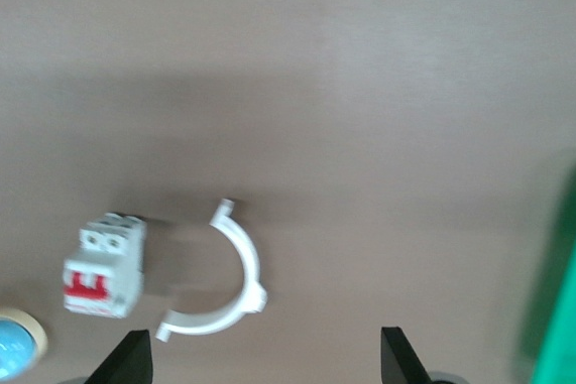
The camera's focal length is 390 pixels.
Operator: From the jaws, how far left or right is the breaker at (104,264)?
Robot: left by 13.2 centimetres
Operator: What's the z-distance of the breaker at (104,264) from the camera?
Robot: ~30.0 centimetres
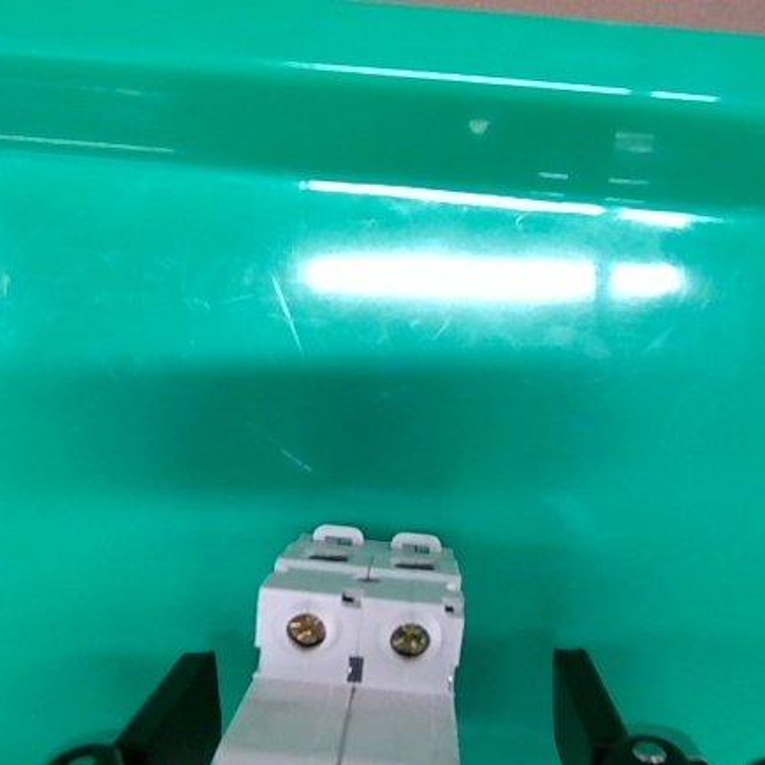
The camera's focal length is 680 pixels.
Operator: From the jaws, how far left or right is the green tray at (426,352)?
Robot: right by 1.0 centimetres
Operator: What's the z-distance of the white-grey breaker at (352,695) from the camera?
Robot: ~11.5 centimetres
